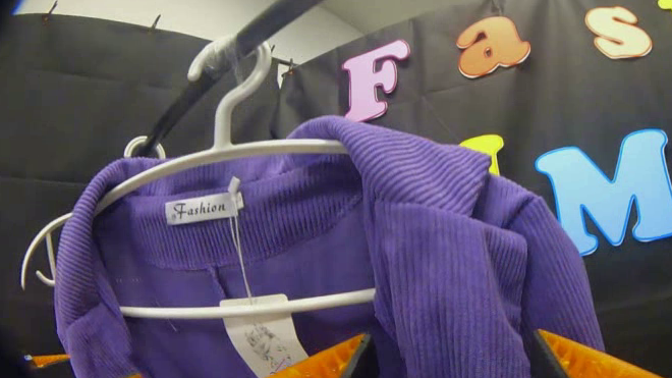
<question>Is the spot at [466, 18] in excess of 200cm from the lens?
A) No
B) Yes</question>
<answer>A</answer>
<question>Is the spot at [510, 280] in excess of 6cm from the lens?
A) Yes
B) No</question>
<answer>A</answer>
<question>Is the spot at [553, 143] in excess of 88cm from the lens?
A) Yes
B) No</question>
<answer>B</answer>
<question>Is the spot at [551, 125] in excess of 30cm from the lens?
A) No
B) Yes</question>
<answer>B</answer>
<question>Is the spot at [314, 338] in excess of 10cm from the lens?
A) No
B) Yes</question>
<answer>B</answer>
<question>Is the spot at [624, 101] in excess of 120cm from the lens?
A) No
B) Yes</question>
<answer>A</answer>
